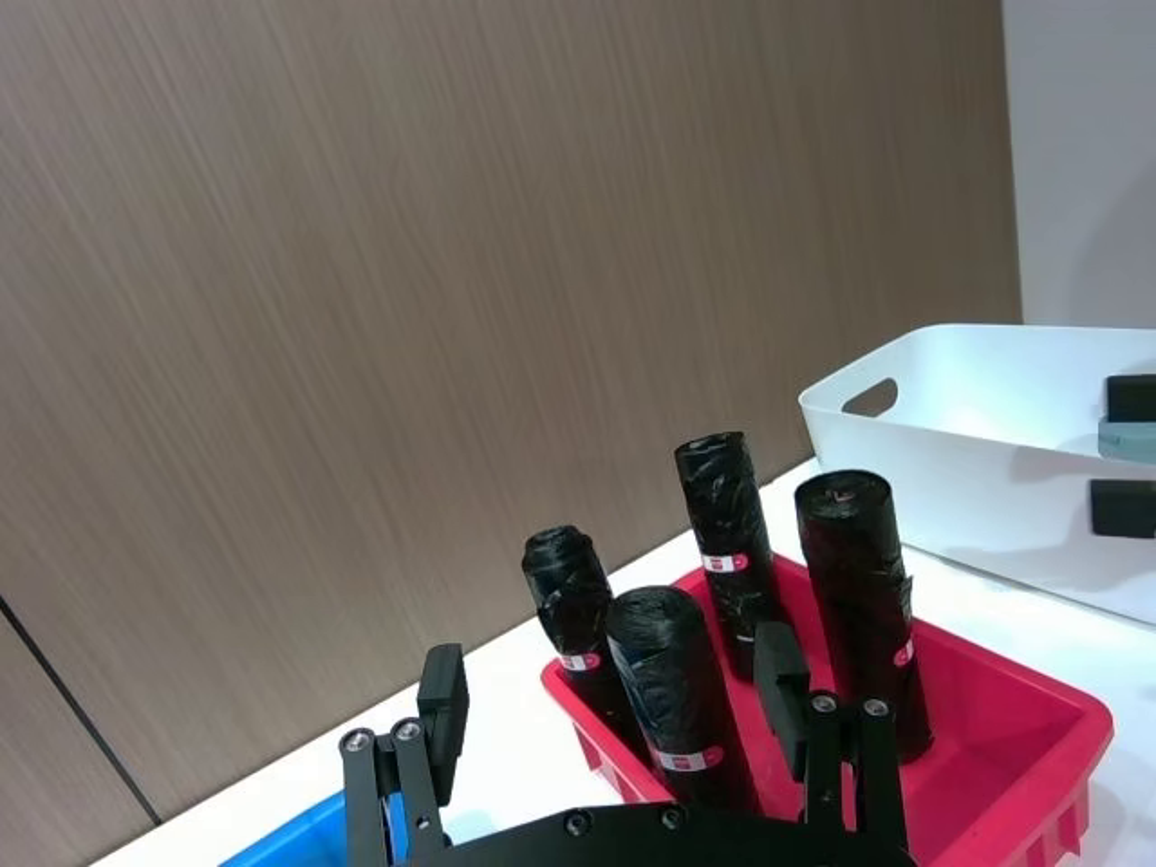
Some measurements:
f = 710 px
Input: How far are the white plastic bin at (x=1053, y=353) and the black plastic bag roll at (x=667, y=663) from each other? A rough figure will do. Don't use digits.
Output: Four hundred eighty-three millimetres
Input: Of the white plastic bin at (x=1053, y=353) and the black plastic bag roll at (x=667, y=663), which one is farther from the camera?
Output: The white plastic bin
